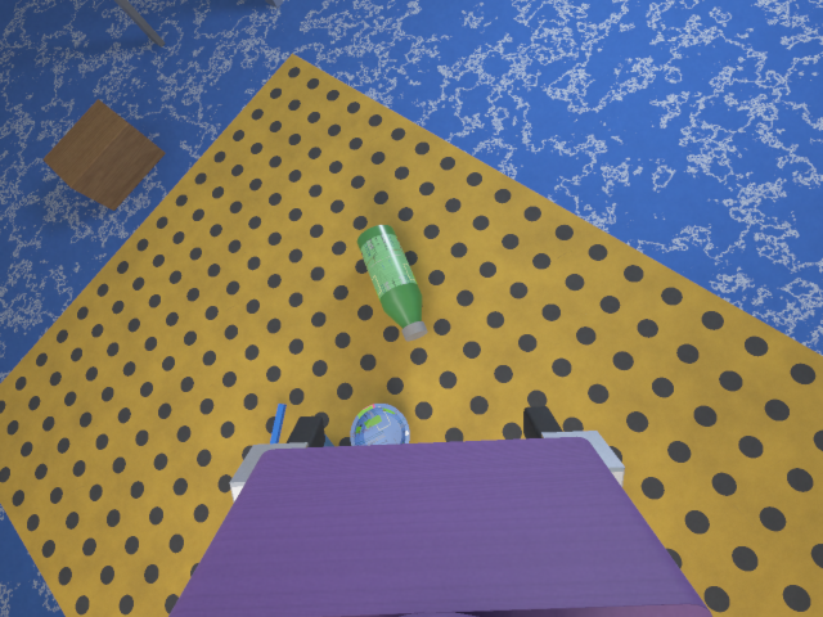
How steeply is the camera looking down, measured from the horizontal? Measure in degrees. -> 71
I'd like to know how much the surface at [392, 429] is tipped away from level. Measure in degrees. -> 1
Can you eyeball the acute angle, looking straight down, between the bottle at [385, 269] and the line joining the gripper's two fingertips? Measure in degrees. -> 70
